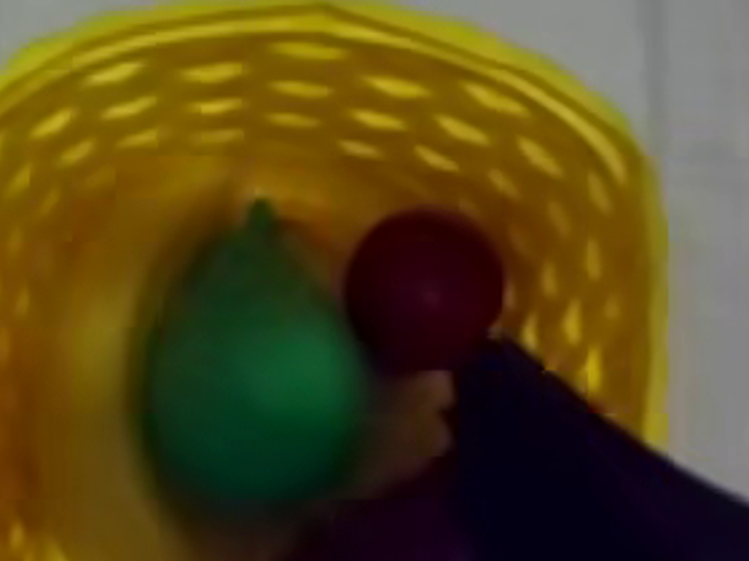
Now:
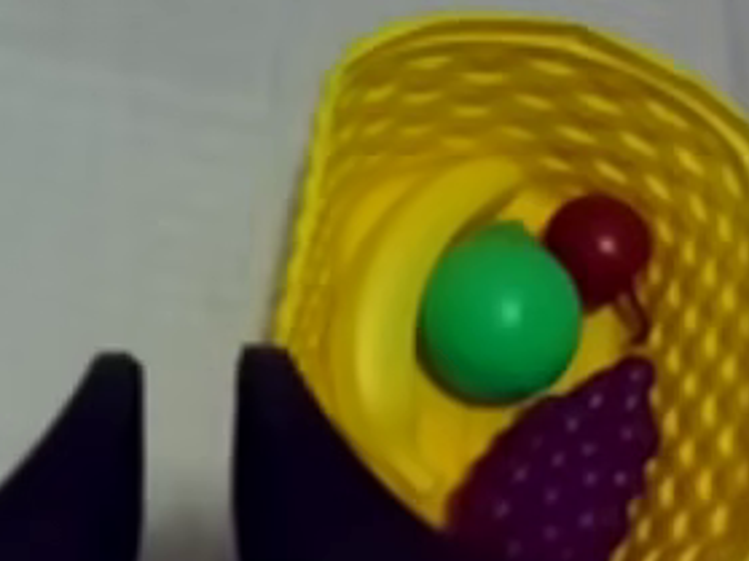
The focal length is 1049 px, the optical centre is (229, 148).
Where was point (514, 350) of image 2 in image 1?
[282, 455]
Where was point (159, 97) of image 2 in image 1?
out of view
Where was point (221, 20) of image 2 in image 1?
out of view
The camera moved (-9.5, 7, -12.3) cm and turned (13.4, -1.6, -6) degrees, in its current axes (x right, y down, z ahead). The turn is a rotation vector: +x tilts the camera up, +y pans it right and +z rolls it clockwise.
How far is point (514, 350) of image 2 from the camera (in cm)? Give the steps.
Match in image 1: (282, 455)
Lens distortion: too large to triangulate
Depth by eye ≈ 36.8 cm
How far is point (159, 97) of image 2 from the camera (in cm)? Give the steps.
Match in image 1: out of view, so can't triangulate
Depth by eye ≈ 46.4 cm
